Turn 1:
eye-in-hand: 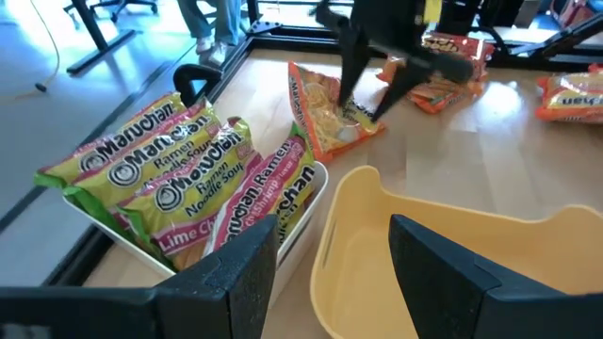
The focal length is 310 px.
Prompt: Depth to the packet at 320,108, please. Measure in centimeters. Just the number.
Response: 37.9

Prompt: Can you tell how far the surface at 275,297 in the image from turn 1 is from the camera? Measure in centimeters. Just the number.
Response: 25.6

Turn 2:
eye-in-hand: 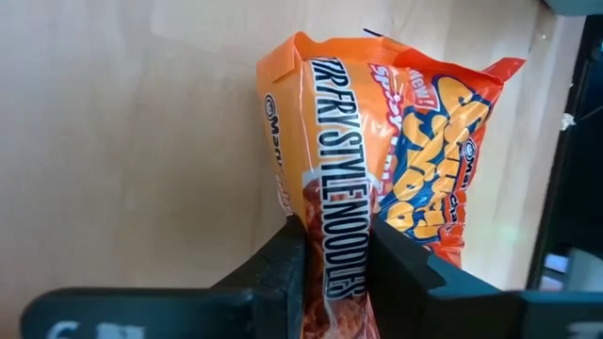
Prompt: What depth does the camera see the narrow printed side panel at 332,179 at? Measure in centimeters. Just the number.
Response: 8.4

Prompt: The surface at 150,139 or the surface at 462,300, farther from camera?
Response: surface at 150,139

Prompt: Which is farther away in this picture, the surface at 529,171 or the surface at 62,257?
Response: surface at 529,171

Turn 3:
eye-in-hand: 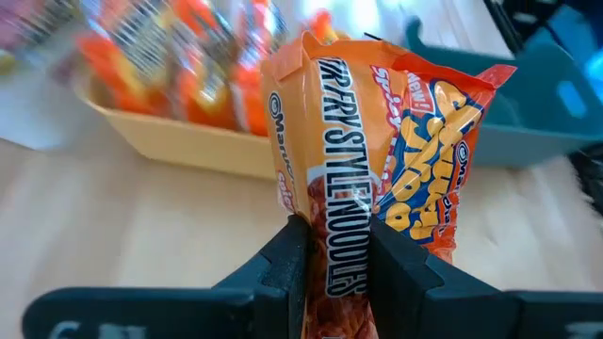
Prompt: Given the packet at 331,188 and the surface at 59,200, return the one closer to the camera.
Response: packet at 331,188

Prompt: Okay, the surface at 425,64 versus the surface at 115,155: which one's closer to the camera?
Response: surface at 425,64

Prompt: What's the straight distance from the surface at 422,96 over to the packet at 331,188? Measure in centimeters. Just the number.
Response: 5.3

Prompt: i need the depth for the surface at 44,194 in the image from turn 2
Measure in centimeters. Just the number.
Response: 8.3

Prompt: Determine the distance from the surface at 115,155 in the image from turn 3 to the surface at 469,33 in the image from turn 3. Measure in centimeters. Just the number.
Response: 52.6

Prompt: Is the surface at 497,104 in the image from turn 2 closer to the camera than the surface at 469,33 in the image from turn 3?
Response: Yes

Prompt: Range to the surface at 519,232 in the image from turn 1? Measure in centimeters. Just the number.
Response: 25.4

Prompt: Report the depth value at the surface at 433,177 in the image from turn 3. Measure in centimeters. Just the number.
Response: 11.1

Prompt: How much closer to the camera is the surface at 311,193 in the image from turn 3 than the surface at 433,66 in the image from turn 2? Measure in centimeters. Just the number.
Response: 3.0

